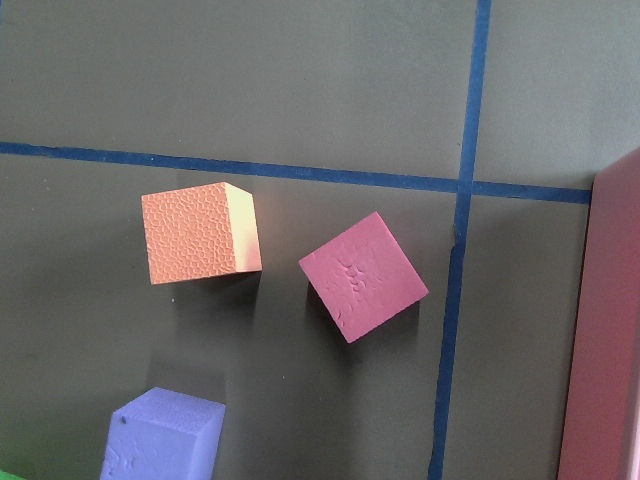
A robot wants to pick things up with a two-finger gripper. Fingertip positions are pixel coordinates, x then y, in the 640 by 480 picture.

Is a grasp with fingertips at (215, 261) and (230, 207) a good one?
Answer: No

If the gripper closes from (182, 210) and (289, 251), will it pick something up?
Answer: No

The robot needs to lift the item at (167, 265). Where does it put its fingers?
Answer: [[203, 177], [230, 292]]

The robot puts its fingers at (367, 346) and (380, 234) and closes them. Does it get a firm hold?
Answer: No

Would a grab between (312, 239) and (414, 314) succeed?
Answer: Yes

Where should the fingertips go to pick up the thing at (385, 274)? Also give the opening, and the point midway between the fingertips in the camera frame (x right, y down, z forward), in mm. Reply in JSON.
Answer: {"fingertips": [[314, 305], [415, 243]], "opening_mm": 82, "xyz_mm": [30, 25, 319]}

